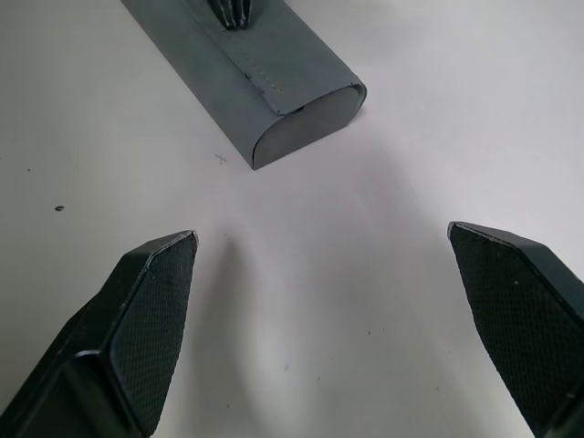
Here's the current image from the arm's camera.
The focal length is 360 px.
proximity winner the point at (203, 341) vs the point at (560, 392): the point at (560, 392)
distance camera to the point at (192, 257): 97 mm
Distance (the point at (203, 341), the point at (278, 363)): 25 mm
